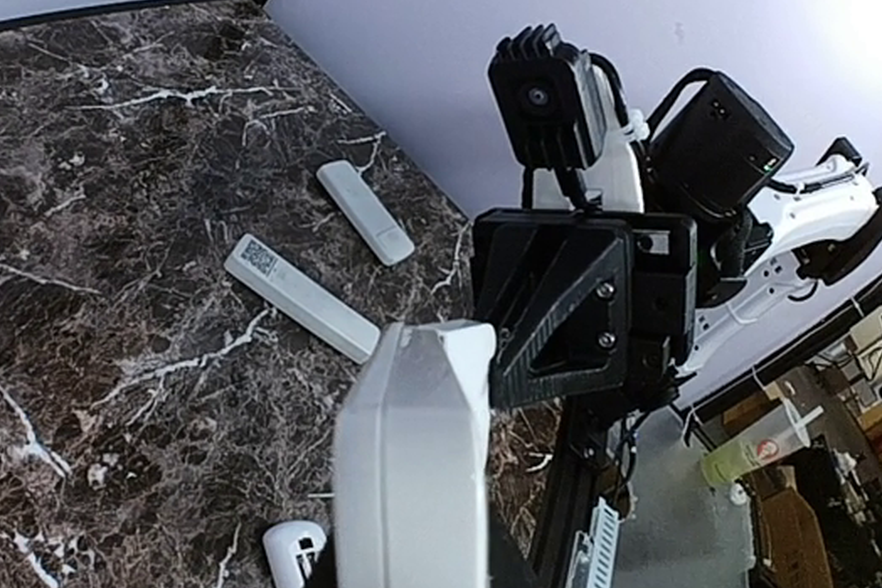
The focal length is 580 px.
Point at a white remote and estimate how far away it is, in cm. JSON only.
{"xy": [340, 177], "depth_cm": 63.9}
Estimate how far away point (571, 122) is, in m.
0.20
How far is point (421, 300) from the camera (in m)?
0.62
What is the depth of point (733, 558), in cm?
70.5
